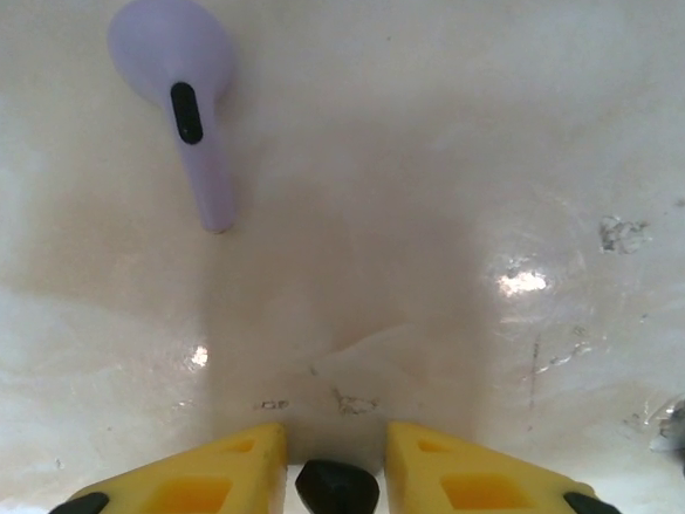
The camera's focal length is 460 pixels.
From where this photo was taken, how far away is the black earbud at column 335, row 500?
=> The camera is 8.5 centimetres from the black earbud at column 335, row 500.
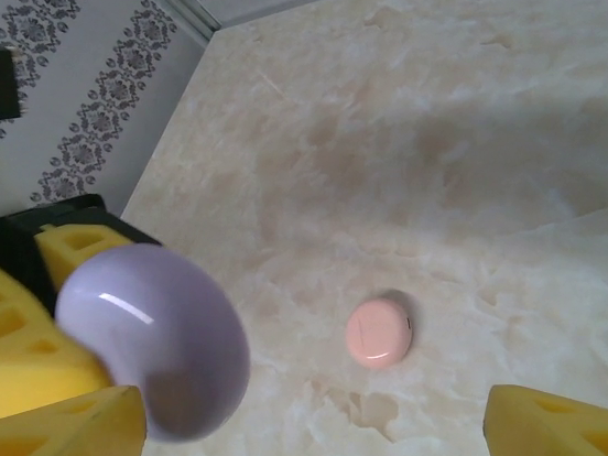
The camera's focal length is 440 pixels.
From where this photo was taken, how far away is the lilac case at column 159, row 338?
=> The camera is 8.7 centimetres from the lilac case at column 159, row 338.
